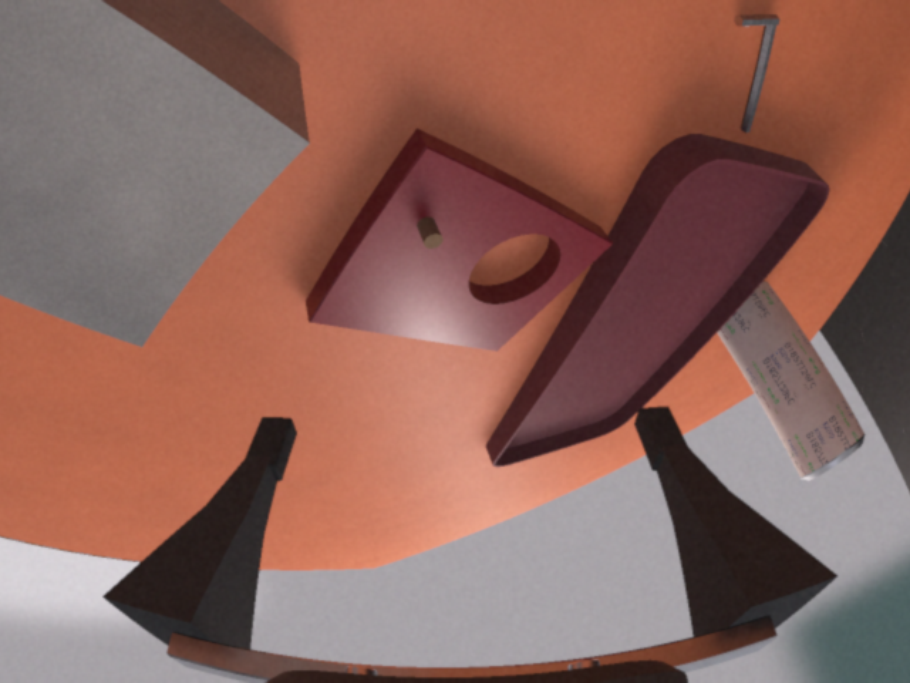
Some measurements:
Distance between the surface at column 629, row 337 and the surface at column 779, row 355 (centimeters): 10
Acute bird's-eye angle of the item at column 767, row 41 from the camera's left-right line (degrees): 78
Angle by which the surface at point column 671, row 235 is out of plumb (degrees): 90
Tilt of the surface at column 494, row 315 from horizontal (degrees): 0
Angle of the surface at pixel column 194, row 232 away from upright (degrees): 90
